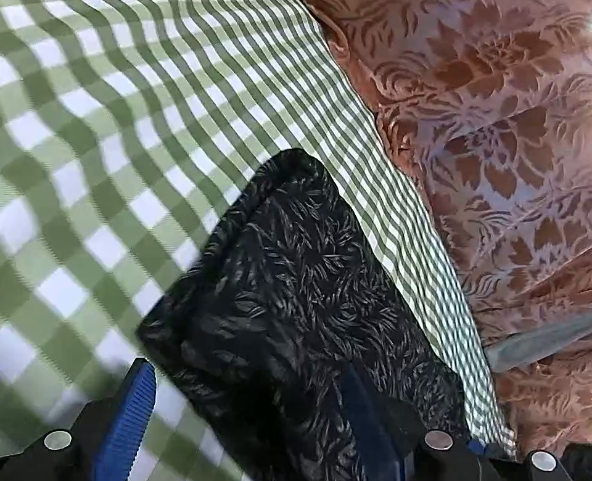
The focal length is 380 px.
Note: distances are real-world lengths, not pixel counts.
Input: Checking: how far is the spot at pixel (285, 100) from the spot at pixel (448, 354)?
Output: Approx. 0.368 m.
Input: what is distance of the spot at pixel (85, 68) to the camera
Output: Approx. 0.143 m.
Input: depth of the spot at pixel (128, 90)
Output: Approx. 0.165 m.
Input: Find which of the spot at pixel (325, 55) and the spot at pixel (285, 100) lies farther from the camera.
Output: The spot at pixel (325, 55).
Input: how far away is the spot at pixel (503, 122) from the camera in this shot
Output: Approx. 0.511 m.
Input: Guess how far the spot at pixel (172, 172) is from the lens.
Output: Approx. 0.176 m.
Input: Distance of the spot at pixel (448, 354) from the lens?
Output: Approx. 0.456 m.
